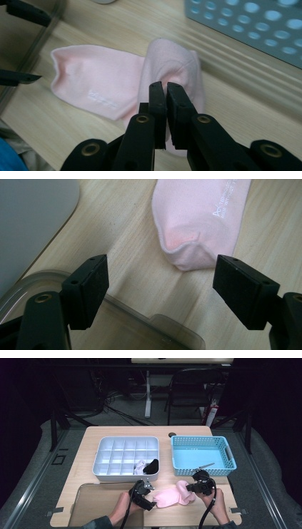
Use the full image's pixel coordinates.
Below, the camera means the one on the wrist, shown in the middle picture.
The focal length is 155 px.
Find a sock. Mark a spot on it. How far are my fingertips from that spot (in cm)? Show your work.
Where the fingertips would meet: pixel (164, 267), depth ≈ 11.2 cm
Sock: pixel (198, 218), depth ≈ 13.5 cm
Forward = object depth − fingertip depth = 13.5 − 11.2 = 2.3 cm
Right of the fingertips ≈ 3.2 cm
Down from the fingertips ≈ -4.2 cm
Distance = √(forward² + right² + down²) = √(2.3² + 3.2² + (-4.2)²) = 5.8 cm
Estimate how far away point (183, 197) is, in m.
0.14
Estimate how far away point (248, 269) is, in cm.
7.6
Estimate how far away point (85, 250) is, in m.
0.12
